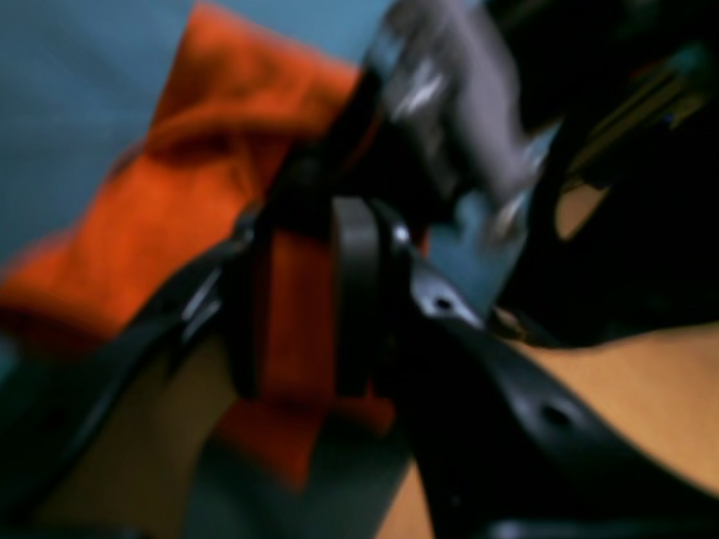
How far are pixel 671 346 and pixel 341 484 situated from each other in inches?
53.92

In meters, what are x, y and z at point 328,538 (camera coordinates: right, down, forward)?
(-0.015, 0.124, 0.206)

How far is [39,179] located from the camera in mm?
223

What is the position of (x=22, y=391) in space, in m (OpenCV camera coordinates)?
(-0.150, 0.054, 0.188)

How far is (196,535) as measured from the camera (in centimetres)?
19.0

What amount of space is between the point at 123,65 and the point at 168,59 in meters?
0.027

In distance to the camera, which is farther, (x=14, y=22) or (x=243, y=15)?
(x=243, y=15)

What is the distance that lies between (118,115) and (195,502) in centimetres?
21.0

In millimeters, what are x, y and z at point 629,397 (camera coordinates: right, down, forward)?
(670, 322, 1193)

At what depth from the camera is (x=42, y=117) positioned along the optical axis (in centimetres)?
23.5

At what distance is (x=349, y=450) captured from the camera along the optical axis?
0.733 ft

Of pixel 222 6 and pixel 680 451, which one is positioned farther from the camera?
pixel 680 451

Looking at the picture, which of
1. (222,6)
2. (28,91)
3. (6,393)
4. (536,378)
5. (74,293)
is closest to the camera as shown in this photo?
(536,378)

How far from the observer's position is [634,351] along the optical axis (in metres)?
1.247

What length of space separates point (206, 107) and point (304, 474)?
0.170 metres

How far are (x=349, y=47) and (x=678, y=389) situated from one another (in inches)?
52.25

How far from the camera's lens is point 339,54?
1.036 ft

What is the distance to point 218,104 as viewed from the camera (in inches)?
8.01

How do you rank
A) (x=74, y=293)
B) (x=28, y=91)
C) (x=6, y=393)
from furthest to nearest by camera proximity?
(x=28, y=91) > (x=6, y=393) > (x=74, y=293)

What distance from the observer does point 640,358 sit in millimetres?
1244

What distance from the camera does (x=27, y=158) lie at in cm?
22.4

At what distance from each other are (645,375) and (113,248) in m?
1.375

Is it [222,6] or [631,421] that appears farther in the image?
[631,421]
